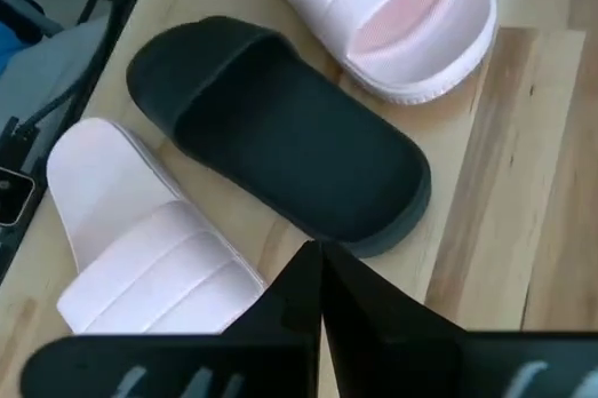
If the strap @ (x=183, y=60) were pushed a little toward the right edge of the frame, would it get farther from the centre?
no
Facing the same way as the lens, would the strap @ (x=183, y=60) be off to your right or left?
left
